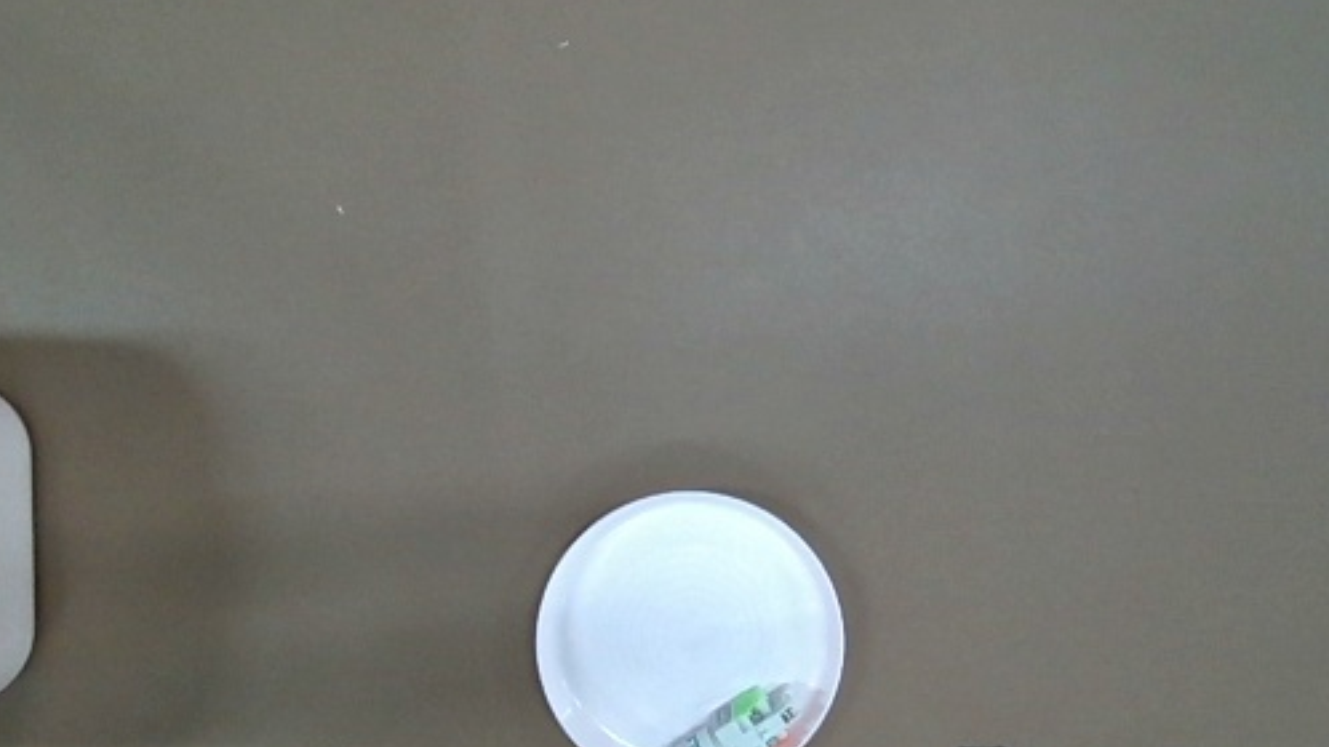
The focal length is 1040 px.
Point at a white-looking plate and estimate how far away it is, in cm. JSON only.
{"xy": [689, 598], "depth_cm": 63.1}
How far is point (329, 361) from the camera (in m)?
0.63
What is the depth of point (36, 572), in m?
0.63
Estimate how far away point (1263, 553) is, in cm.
63.1
